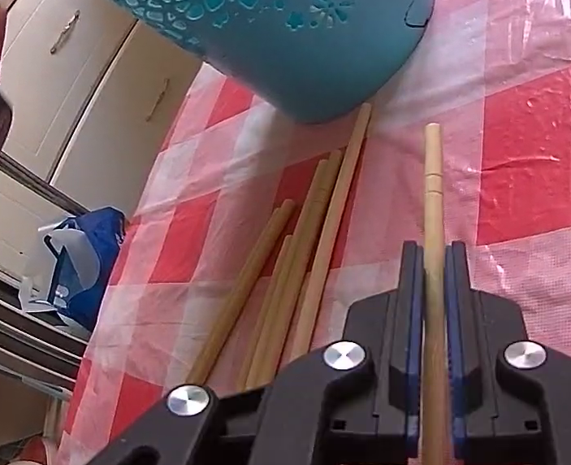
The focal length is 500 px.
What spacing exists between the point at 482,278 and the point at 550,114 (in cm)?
5.5

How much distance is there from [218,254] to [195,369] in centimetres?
6.3

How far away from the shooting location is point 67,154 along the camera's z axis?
1216mm

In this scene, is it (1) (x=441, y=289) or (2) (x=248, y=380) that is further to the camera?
(2) (x=248, y=380)

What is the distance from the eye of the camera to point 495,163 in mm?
144

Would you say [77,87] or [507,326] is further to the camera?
[77,87]

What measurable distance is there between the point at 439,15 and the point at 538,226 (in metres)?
0.12

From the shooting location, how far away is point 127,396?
274 mm

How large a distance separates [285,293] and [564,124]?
118 mm

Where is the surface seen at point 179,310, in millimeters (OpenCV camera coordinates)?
(-59, 43, 265)

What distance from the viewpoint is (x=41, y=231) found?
86.2 cm

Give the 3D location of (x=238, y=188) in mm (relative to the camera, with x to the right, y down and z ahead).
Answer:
(-26, -23, 273)

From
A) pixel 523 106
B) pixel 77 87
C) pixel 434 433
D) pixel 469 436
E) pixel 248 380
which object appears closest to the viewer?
pixel 469 436

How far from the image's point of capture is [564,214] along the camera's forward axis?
11.8 centimetres

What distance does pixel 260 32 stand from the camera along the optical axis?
0.611 ft

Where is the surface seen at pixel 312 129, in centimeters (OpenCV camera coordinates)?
(1.3, -4.9, 24.0)

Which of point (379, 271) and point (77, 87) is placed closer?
point (379, 271)

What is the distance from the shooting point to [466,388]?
7.6 cm

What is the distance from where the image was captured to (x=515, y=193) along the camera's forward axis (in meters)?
0.13

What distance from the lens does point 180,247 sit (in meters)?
0.30

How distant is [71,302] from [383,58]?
0.73m

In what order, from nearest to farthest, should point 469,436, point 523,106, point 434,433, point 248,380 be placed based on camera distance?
point 469,436 → point 434,433 → point 523,106 → point 248,380

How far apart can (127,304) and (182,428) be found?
26.3 centimetres
